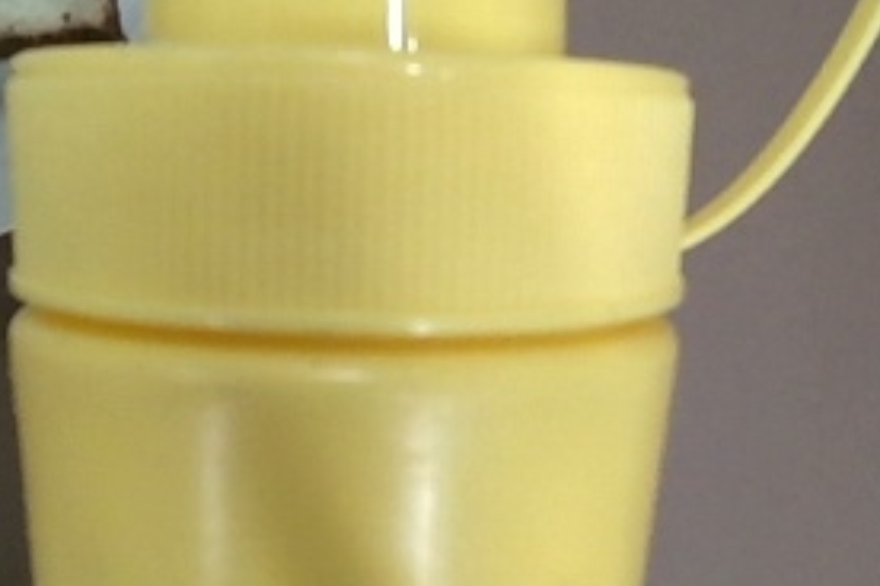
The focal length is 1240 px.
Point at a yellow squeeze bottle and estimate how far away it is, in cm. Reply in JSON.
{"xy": [352, 240], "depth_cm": 7.3}
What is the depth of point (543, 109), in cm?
7.5
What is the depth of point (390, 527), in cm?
7.8
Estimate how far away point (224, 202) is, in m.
0.07
